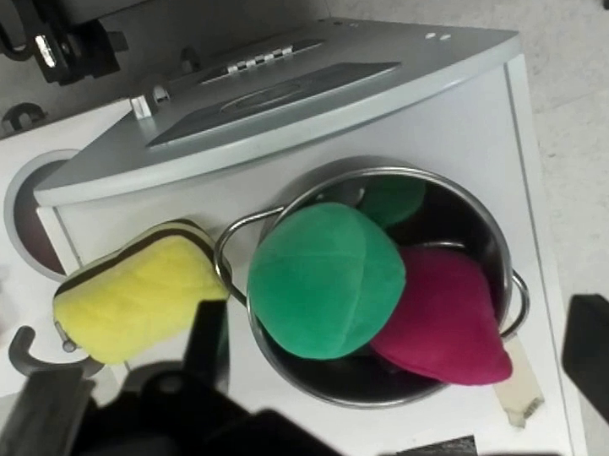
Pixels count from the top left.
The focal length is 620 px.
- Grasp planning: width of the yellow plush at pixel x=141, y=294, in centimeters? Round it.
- about 5 cm
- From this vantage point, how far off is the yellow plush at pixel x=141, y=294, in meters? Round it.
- about 0.28 m
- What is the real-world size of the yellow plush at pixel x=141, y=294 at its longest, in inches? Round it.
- about 3 in
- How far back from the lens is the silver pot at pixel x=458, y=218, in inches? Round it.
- about 11 in
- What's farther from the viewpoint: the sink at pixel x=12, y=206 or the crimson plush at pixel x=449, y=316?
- the sink
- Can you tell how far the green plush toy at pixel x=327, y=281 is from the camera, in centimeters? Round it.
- about 23 cm
